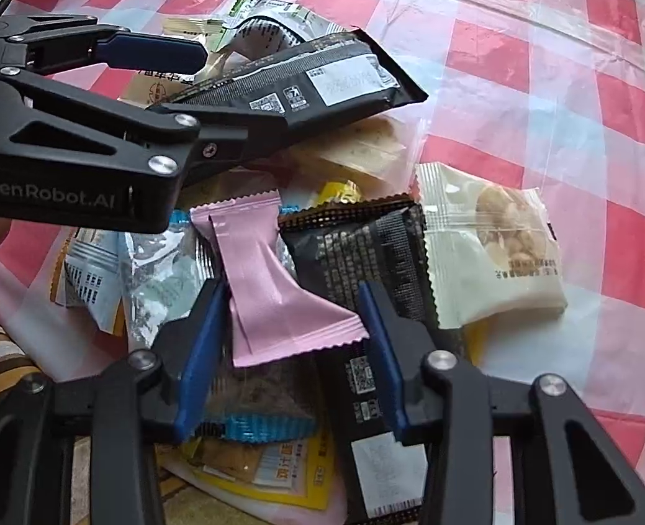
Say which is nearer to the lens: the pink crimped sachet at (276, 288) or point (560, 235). It's the pink crimped sachet at (276, 288).
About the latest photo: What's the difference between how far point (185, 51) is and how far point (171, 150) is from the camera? Roughly 7.3 cm.
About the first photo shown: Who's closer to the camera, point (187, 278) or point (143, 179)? Point (143, 179) is nearer.
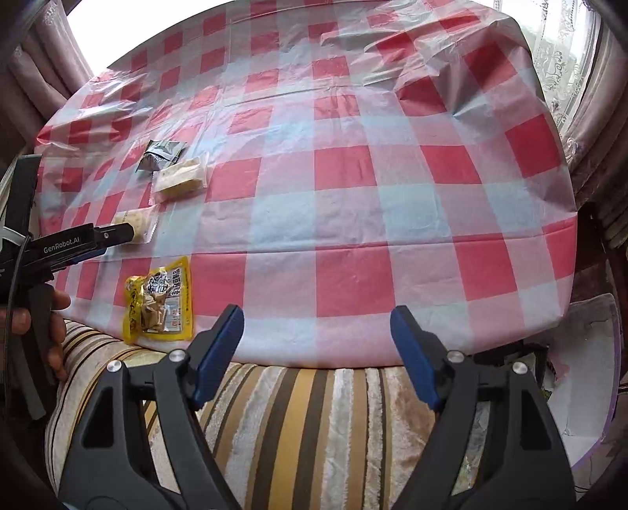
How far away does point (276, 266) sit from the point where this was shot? The depth is 18.5 cm.
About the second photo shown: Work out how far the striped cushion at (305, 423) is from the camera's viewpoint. Estimated at 9.9 cm.
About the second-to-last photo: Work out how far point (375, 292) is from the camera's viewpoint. Roughly 11.0 cm from the viewpoint.
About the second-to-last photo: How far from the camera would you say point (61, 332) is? Approximately 16.2 cm.
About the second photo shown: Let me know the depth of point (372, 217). Depth: 19.4 cm.
